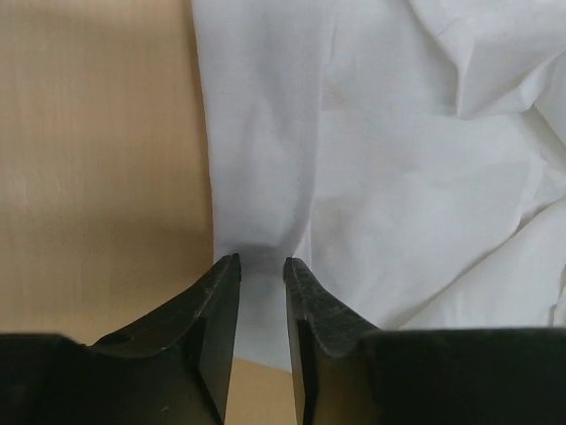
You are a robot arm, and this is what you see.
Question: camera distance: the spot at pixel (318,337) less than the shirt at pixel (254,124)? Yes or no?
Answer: Yes.

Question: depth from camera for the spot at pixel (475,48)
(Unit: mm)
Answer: Around 140 mm.

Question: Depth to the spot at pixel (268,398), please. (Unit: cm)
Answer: Depth: 18.5 cm.

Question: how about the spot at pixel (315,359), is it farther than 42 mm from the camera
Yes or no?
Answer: Yes.

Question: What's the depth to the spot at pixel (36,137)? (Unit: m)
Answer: About 0.119 m from the camera.

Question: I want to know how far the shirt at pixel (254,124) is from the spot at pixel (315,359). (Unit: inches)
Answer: It's about 3.8 in.

